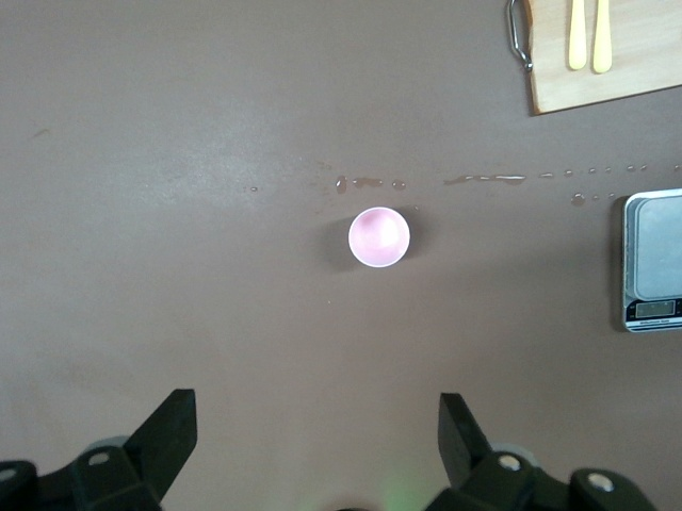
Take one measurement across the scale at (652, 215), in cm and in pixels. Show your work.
Real span ≈ 20.2 cm
Edge pixels: (652, 192), (652, 330)
Span in the image = 330 − 192 = 138 px
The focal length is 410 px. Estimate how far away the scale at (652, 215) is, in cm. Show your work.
Depth = focal length × real span / span in the image = 410 × 20.2 / 138 = 60.0 cm
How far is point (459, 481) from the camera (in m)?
0.09
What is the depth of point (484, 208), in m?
0.60
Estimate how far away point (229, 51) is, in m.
0.57
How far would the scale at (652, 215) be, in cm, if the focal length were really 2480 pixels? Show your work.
Depth = focal length × real span / span in the image = 2480 × 20.2 / 138 = 363.0 cm
